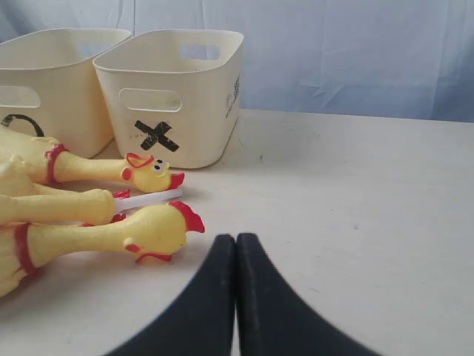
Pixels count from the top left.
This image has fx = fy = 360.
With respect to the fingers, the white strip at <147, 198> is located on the left.
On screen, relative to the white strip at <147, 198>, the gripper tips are lower.
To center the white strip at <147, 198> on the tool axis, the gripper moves 10 cm to the left and 12 cm down.
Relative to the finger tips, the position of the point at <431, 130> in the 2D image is higher.
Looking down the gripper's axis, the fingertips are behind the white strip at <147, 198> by 29 cm.
